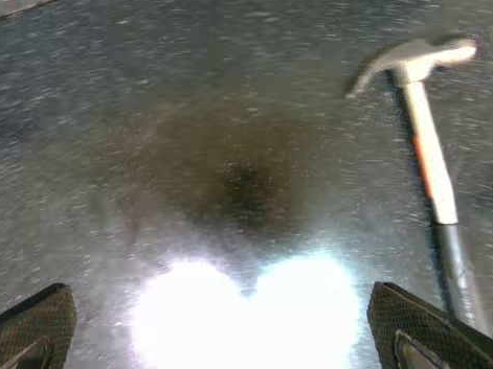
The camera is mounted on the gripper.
How much more must the gripper move forward for its fingers to be level with the hammer? Answer in cm. Tell me briefly. The hammer: 11.9 cm.
Check the distance from my fingertips to the dark grey handle. Answer in cm. Tell me briefly. About 16.9 cm.
Lateral offset direction of the hammer relative to the TCP: left or right? Tell me briefly. Right, judging by the image.
